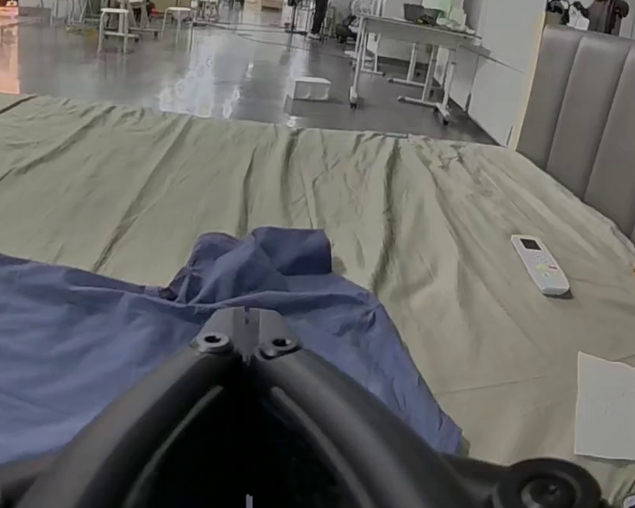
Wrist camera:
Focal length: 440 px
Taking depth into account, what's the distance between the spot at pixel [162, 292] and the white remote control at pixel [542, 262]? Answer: 51.5cm
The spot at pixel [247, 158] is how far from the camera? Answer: 78.5cm
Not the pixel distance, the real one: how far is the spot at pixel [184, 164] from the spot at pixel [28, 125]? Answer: 36.4cm
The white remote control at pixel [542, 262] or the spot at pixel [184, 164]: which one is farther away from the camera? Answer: the spot at pixel [184, 164]
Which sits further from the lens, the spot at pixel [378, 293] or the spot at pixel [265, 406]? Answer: the spot at pixel [378, 293]
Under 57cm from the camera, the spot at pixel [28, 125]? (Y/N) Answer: N
